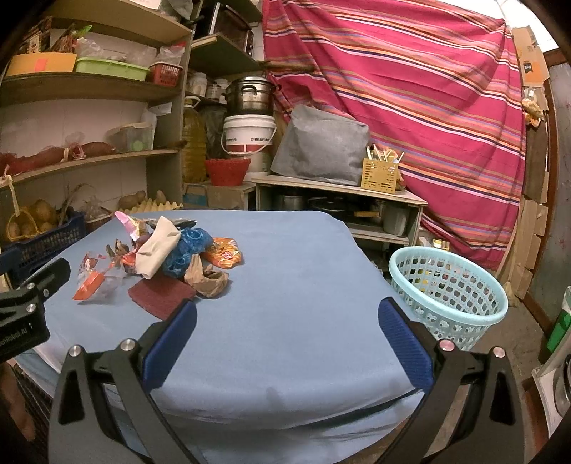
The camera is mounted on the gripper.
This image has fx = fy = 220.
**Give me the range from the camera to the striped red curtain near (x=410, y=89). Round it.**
~92 centimetres.

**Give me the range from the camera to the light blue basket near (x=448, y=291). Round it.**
~39 centimetres.

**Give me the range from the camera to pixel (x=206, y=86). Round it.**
~111 centimetres.

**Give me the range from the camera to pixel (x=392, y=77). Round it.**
~92 centimetres.

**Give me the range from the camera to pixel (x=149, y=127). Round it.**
~72 centimetres.

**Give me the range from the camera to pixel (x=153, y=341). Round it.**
~7 centimetres.

